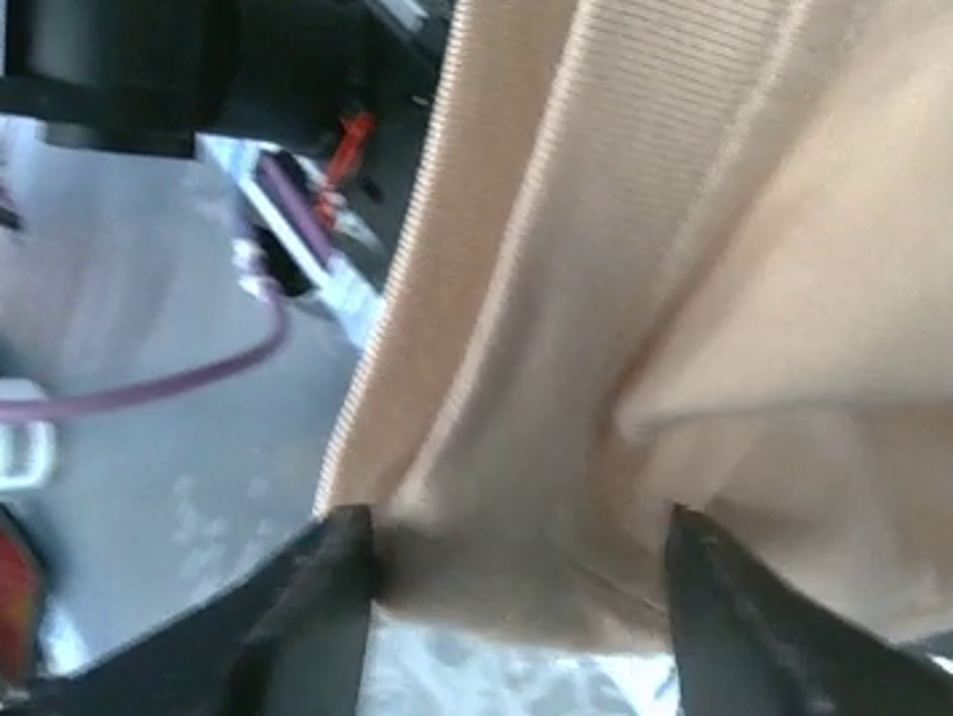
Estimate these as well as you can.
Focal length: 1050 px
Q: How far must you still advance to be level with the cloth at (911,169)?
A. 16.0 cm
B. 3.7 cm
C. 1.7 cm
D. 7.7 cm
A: C
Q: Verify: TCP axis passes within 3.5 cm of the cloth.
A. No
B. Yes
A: A
